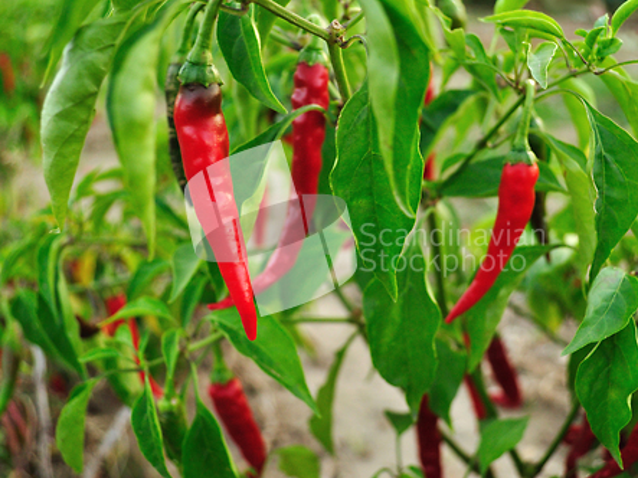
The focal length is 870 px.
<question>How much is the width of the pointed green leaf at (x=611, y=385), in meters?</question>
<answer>0.020 meters.</answer>
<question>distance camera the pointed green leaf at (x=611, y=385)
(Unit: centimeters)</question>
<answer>27.9 centimeters.</answer>
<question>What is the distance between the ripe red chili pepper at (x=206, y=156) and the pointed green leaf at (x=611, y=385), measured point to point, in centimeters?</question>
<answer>14.7 centimeters.</answer>
